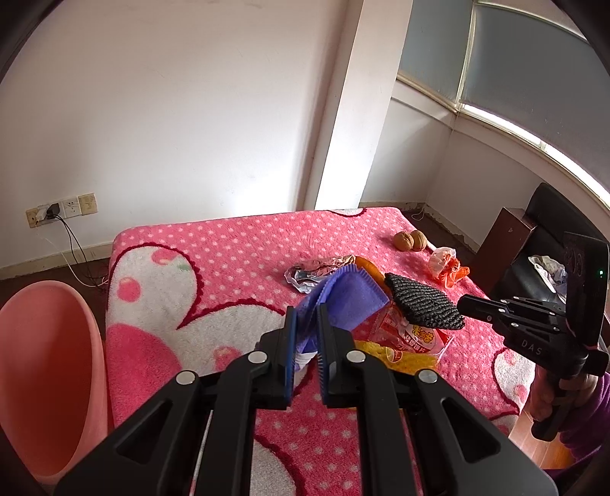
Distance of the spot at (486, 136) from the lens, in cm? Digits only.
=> 119
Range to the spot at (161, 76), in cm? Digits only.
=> 52
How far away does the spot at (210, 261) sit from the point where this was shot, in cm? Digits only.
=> 27
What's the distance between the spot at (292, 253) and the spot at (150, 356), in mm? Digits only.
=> 216
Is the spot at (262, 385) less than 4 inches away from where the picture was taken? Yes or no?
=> yes
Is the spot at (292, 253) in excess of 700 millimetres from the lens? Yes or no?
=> no
